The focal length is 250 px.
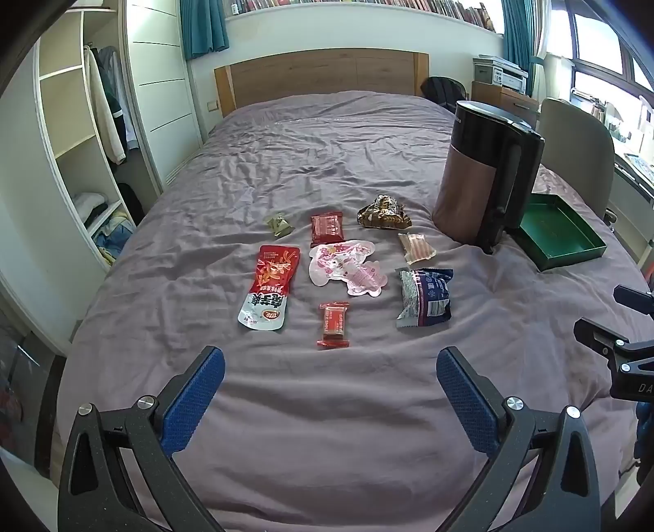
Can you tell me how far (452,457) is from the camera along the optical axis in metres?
0.172

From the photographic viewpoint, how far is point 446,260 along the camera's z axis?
0.351 metres

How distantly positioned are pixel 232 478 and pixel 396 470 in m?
0.156

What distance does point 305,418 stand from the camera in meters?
0.221

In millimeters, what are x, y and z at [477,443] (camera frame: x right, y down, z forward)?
(51, 57, 60)

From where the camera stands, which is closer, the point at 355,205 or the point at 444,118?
the point at 355,205

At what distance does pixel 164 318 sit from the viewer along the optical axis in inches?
12.75

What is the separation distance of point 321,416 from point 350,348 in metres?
0.083

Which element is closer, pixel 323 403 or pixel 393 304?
pixel 323 403

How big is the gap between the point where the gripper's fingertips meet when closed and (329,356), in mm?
148

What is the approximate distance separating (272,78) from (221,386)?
190.5 centimetres

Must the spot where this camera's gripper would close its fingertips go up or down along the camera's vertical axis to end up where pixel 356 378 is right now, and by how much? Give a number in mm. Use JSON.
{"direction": "down", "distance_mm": 72}

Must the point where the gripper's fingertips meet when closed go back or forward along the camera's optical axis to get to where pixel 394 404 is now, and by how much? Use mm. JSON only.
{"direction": "forward", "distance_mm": 90}

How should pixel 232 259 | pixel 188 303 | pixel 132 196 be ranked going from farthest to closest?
pixel 132 196
pixel 232 259
pixel 188 303

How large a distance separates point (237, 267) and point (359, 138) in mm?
687

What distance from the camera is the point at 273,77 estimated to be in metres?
1.344

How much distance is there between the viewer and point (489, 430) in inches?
2.18

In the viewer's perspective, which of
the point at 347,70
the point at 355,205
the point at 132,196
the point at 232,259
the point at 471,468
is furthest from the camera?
the point at 347,70

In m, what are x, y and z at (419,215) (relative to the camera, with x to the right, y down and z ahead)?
(0.176, -0.118, 0.448)

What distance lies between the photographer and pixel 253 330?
30.0cm

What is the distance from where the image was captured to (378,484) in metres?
0.166

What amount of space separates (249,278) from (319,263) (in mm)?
106

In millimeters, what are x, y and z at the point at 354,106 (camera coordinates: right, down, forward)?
(149, -973, 1193)

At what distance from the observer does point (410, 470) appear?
0.172m

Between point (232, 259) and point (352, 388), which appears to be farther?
point (232, 259)

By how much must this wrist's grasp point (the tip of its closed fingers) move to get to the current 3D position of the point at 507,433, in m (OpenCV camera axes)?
(0.053, 0.011, -0.082)

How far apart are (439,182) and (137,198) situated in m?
1.596
